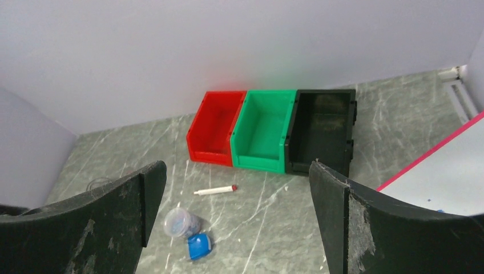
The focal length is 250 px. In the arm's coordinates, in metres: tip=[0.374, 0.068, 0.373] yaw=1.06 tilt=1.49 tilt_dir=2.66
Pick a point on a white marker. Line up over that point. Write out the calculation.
White marker: at (229, 188)
Where the gripper would land: (314, 260)
Error right in the picture ≈ -0.165 m
Error up in the picture ≈ 0.153 m
Picture right, in the arm's axes = (cos(yaw), sin(yaw)) = (cos(1.06), sin(1.06)) = (0.489, 0.872)
Picture up, in the arm's axes = (-sin(yaw), cos(yaw)) = (-0.872, 0.489)
Move = error right × picture right + error up × picture up = -0.165 × (0.489, 0.872) + 0.153 × (-0.872, 0.489) = (-0.214, -0.069) m
Target = tip + move = (0.374, 0.068) + (-0.214, -0.069) = (0.160, -0.001) m
Distance to move = √((-0.214)² + (-0.069)²) = 0.225 m
Already lined up (within 0.02 m)? 0.225 ≥ 0.02, so no
